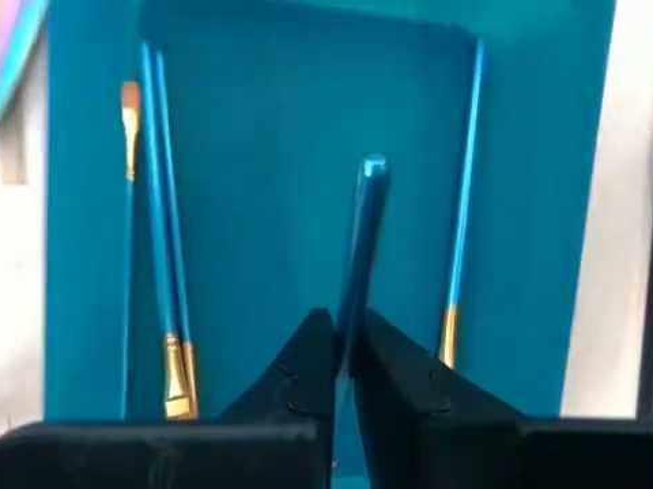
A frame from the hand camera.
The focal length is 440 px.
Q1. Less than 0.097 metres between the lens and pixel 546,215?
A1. no

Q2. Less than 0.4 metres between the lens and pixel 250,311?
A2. yes

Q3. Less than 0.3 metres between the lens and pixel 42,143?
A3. yes

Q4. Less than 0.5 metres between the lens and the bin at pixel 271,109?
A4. yes

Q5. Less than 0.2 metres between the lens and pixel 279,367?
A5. yes

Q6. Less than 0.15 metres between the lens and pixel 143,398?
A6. no

